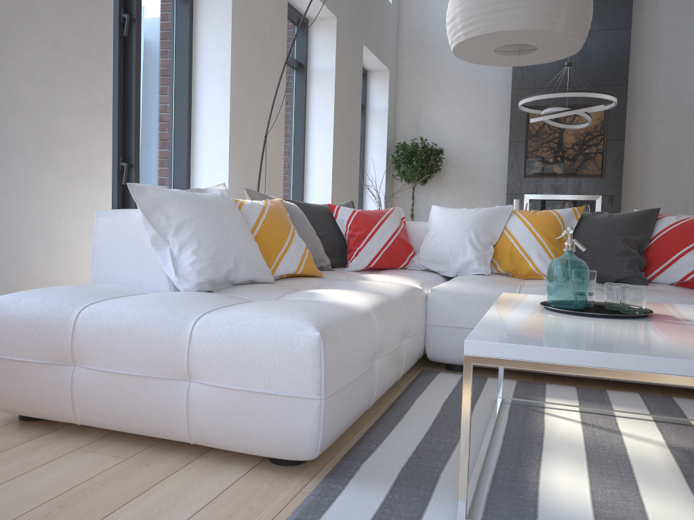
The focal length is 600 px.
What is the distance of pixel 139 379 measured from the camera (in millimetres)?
1755

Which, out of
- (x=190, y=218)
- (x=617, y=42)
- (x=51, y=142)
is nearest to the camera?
(x=190, y=218)

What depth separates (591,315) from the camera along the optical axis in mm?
1758

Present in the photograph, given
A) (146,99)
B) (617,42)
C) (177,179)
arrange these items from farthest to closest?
(617,42) > (177,179) > (146,99)

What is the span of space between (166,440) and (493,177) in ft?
25.4

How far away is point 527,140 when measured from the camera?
8.41m

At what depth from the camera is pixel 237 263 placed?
93.4 inches

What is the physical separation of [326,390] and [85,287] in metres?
1.04

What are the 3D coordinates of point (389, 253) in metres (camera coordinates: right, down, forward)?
(0.25, -0.04, 3.53)

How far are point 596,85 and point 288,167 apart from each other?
14.5 feet

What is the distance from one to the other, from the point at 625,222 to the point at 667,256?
272mm

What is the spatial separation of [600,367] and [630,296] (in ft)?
2.22

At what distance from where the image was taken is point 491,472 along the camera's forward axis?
1.68m

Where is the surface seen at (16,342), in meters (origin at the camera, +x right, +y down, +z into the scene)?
(-1.04, 0.26, 1.89)

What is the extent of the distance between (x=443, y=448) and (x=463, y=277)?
146cm

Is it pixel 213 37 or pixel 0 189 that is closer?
pixel 0 189

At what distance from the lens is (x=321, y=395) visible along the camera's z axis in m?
1.58

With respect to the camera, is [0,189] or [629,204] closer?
[0,189]

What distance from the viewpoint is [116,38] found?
4021 millimetres

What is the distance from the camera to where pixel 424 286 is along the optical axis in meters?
2.94

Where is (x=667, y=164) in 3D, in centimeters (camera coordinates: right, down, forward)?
(435, -130, 816)

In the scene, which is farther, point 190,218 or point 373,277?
point 373,277

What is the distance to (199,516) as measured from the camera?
4.61 ft
